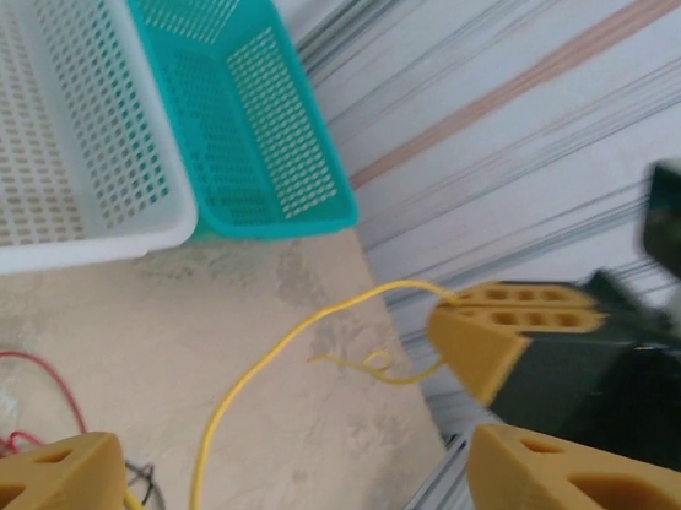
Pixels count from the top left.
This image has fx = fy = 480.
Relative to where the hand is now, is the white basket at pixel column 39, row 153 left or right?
It's left for the white basket at pixel column 39, row 153.
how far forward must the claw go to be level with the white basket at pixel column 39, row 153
36.1 cm or so.
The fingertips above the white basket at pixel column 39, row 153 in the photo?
No.
